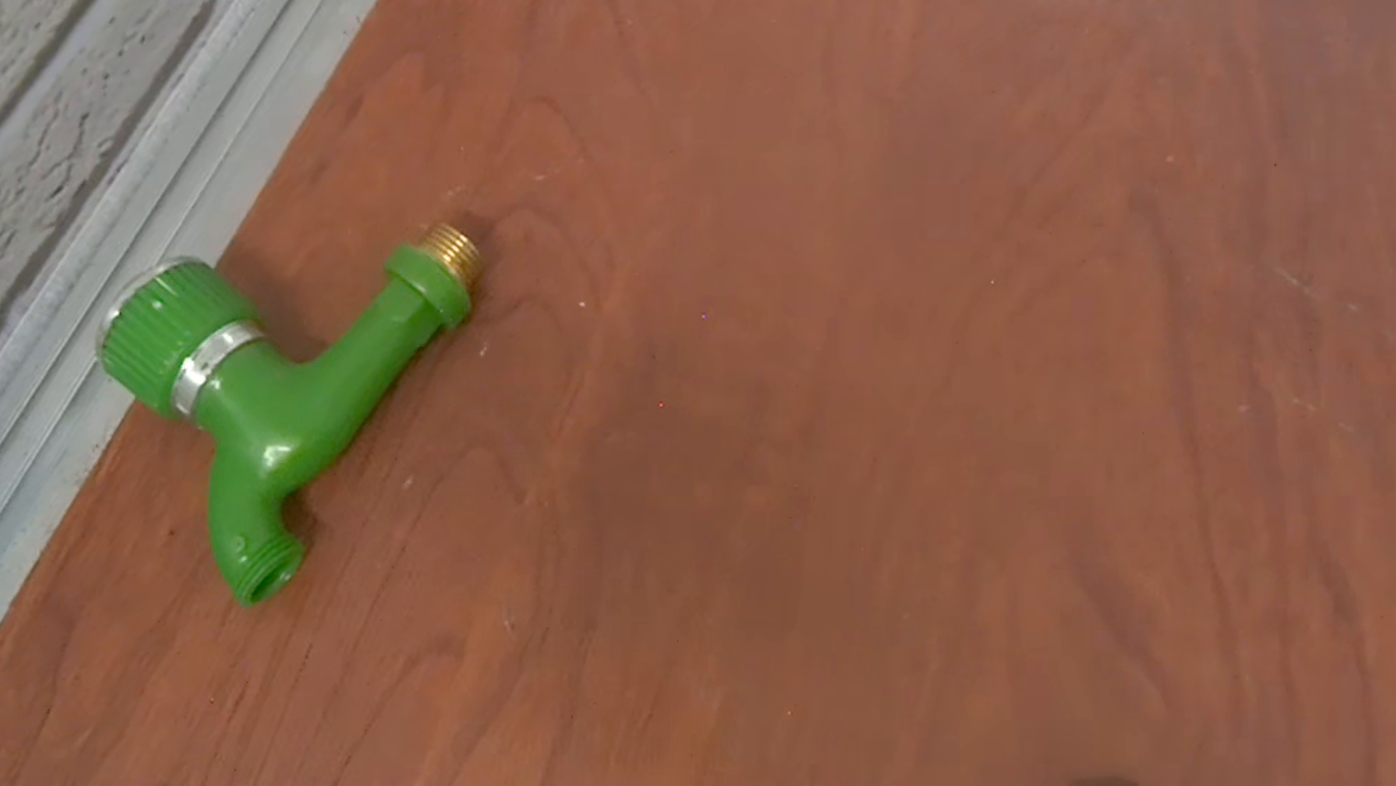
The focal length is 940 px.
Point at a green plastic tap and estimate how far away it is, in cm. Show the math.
Position in the image: (188, 351)
Edge pixels: (146, 279), (361, 424)
Size in pixels = √((361 - 146)² + (424 - 279)²) = 259 px
Physical size ≈ 7.0 cm
Depth = focal length · physical size / size in pixels = 940 · 7.0 / 259 = 25.4 cm
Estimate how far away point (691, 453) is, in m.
0.262
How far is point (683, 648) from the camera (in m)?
0.240
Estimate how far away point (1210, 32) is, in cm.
31.4
